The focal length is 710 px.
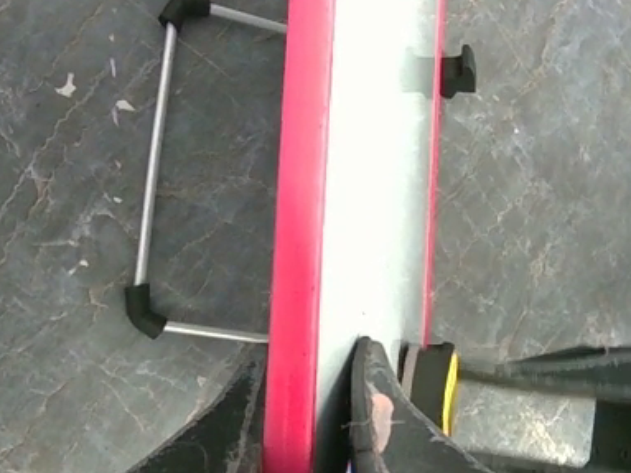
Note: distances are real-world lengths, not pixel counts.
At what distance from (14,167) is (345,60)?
227 millimetres

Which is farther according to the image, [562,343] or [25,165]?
[562,343]

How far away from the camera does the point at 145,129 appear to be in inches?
12.69

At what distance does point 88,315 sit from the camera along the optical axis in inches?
11.92

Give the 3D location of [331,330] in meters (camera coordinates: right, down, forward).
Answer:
(0.002, 0.014, 0.104)

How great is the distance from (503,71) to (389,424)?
37.2cm

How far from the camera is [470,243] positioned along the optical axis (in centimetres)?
40.8

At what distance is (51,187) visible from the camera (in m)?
0.301

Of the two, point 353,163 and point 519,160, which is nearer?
point 353,163

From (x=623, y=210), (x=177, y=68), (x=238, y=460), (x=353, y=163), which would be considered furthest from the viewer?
(x=623, y=210)

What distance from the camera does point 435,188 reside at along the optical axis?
0.400 metres

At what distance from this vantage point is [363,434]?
0.094 m

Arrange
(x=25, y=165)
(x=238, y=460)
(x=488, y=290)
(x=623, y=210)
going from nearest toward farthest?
(x=238, y=460) < (x=25, y=165) < (x=488, y=290) < (x=623, y=210)

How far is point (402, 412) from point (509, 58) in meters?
0.375

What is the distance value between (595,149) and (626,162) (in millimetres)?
31

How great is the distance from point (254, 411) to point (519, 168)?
0.361 metres

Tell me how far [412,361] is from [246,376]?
12.6 centimetres

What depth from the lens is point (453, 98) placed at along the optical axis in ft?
1.350

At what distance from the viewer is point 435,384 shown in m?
0.228

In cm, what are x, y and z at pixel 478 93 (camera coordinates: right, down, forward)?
(9.6, -8.4, 42.0)

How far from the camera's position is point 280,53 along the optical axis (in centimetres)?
35.9

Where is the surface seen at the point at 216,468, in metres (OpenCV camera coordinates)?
(-0.012, 0.027, 0.083)

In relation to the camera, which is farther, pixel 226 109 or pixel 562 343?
pixel 562 343
